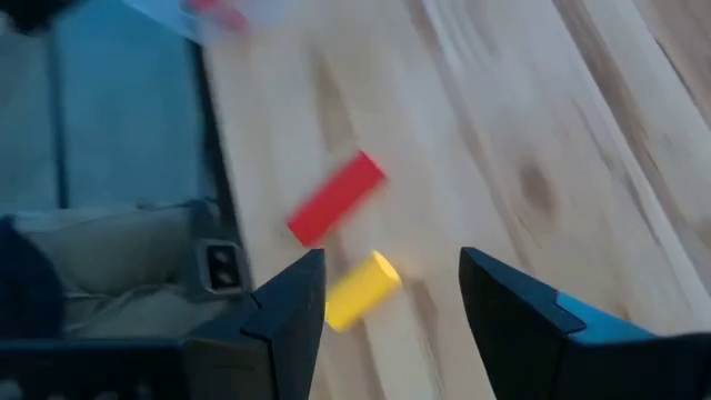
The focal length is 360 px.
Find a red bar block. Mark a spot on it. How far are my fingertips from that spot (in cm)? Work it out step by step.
Where the fingertips would meet: at (397, 262), depth ≈ 10.9 cm
Red bar block: at (353, 182), depth ≈ 29.2 cm
Ahead = object depth − fingertip depth = 29.2 − 10.9 = 18.3 cm
Right of the fingertips ≈ -1.8 cm
Down from the fingertips ≈ -3.3 cm
Straight-line distance = √(ahead² + right² + down²) = √(18.3² + (-1.8)² + (-3.3)²) = 18.7 cm
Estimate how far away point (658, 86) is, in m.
0.245
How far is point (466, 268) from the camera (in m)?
0.099
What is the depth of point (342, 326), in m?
0.269
